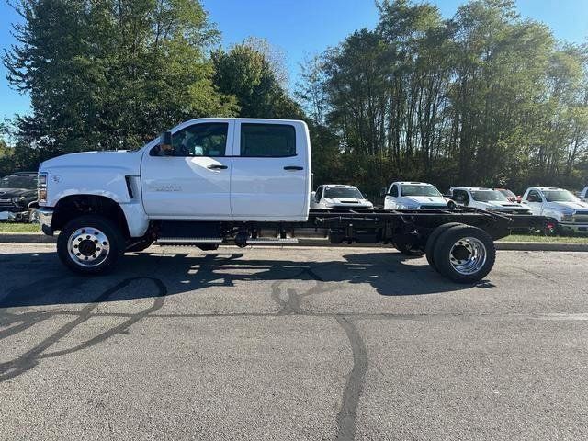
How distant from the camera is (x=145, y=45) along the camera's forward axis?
21172 millimetres

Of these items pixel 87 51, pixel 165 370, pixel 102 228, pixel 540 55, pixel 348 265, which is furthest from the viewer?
pixel 540 55

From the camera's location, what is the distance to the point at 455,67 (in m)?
27.4

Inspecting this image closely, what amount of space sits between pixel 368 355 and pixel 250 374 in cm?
114

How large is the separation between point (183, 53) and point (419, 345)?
2071cm

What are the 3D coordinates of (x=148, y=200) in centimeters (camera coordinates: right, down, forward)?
(-227, -31, 640)

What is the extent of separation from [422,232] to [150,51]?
18.5 m

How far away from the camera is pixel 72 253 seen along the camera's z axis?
20.7 feet

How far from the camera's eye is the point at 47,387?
314cm

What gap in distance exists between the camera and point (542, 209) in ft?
51.4

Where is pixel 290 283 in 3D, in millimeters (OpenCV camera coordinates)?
(-50, 979, 6379)

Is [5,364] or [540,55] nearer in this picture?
[5,364]

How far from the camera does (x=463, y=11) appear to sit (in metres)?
26.1

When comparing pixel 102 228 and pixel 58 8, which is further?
pixel 58 8

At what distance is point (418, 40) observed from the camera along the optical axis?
27.2 m

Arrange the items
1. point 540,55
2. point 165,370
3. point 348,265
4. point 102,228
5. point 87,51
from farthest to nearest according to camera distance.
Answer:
point 540,55, point 87,51, point 348,265, point 102,228, point 165,370

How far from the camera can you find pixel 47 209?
20.9 feet

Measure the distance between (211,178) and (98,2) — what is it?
1835 cm

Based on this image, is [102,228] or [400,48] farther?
[400,48]

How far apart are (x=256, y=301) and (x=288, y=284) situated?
100 centimetres

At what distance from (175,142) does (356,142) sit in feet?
83.9

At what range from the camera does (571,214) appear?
14.4 metres

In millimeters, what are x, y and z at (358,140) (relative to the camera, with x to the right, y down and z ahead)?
(4827, -5991, 30547)
